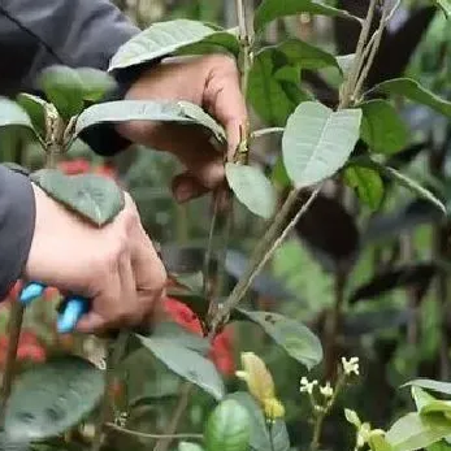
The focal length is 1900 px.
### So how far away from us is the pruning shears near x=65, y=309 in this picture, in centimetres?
Maybe 133.6 centimetres.

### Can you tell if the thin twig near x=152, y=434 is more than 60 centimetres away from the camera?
yes

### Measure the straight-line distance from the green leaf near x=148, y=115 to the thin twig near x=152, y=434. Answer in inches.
Close to 10.0 inches.

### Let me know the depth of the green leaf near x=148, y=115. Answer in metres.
1.383 metres.

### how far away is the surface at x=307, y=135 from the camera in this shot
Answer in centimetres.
Roughly 136.2 centimetres.

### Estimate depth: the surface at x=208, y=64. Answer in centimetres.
It's 155.8 centimetres away.

